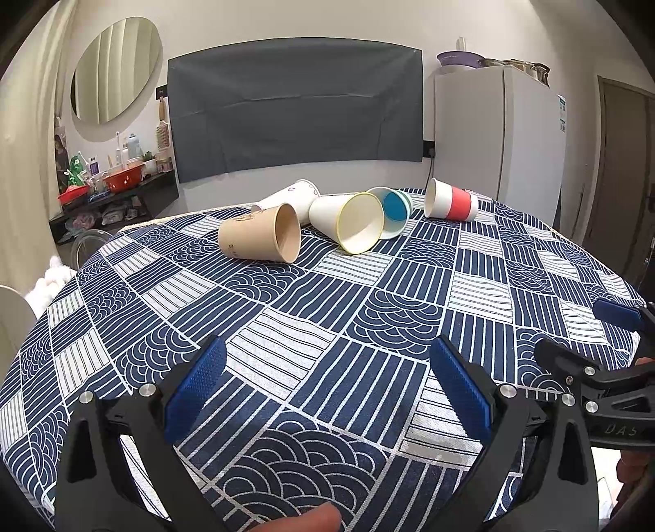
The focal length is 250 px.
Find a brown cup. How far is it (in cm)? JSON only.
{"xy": [262, 235], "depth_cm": 25.8}
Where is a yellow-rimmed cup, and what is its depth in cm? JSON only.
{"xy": [352, 223], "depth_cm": 31.4}
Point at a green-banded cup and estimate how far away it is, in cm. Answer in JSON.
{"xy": [393, 213], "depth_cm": 33.7}
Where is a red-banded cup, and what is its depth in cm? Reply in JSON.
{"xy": [450, 201], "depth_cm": 38.3}
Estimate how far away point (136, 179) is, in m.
0.669
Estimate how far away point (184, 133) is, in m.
0.853
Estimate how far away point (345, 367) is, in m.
0.169
